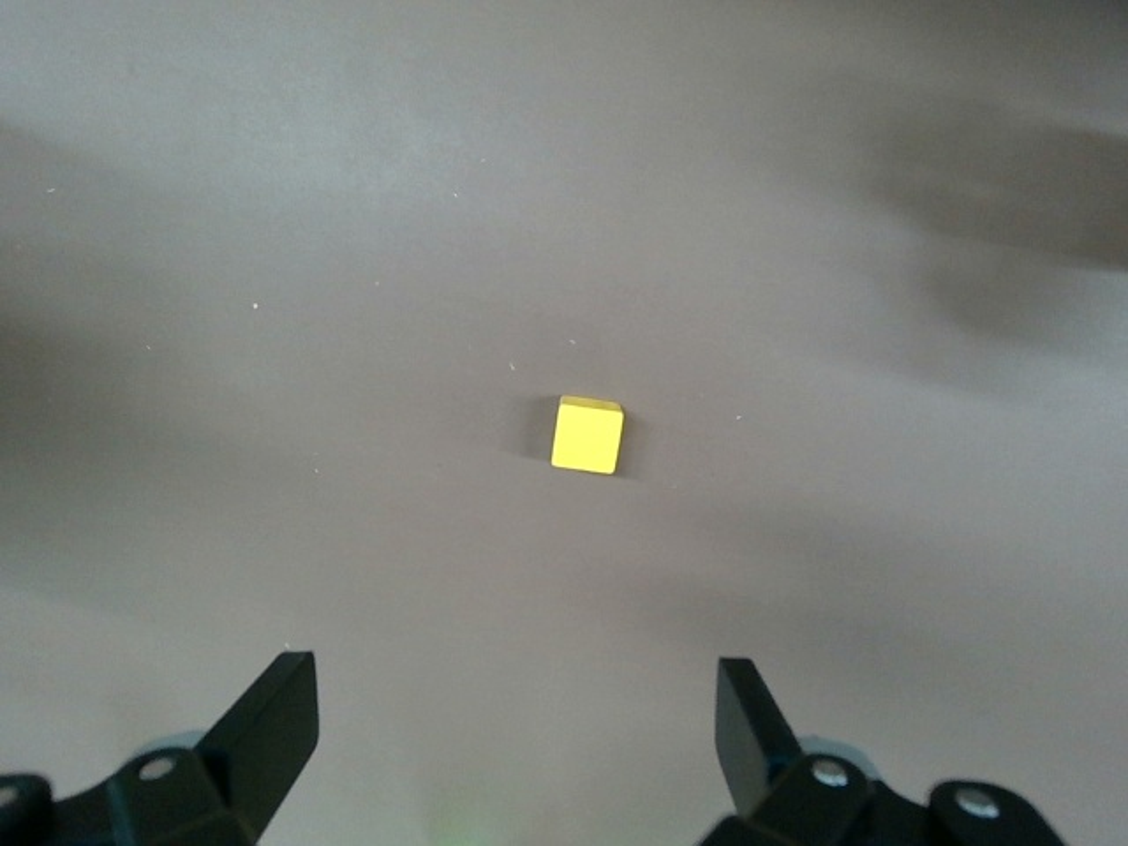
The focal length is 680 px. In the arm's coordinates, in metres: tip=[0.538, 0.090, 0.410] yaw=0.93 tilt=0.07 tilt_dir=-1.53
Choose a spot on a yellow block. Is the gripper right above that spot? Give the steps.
Yellow block: pixel (589, 423)
Spot straight below the gripper: (574, 429)
Error right in the picture: about 0.012 m
Error up in the picture: about 0.004 m
Picture right, in the arm's axes = (cos(yaw), sin(yaw)) = (cos(0.93), sin(0.93)) = (0.598, 0.802)
Picture up, in the arm's axes = (-sin(yaw), cos(yaw)) = (-0.802, 0.598)
Move = error right * picture right + error up * picture up = 0.012 * (0.598, 0.802) + 0.004 * (-0.802, 0.598) = (0.004, 0.012) m
Target = tip + move = (0.538, 0.090) + (0.004, 0.012) = (0.542, 0.102) m
Distance to move = sqrt(0.004^2 + 0.012^2) = 0.013 m
Lined up (within 0.02 m)? 0.013 < 0.02, so yes
